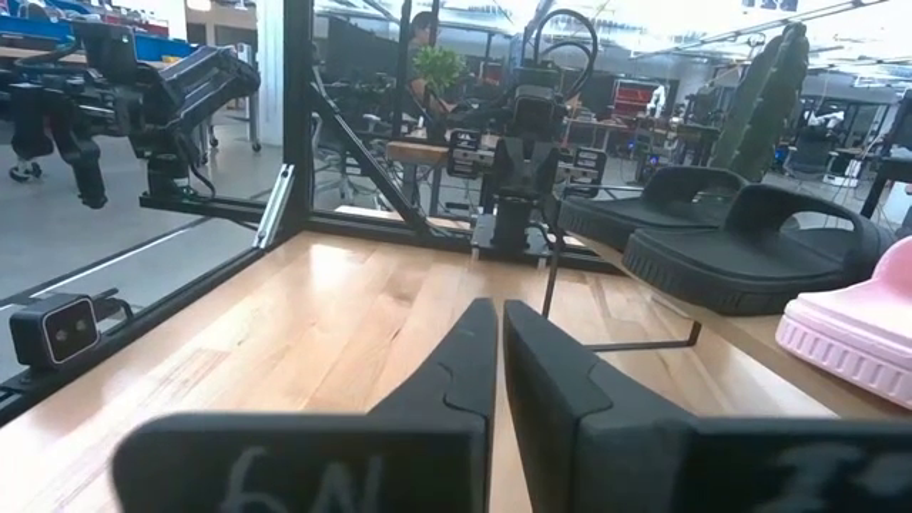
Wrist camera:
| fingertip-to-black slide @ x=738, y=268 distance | 21.2 centimetres |
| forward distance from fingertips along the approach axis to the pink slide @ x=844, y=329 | 6.4 centimetres |
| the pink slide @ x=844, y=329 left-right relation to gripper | right |
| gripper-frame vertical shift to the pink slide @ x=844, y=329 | down: 3.5 centimetres |
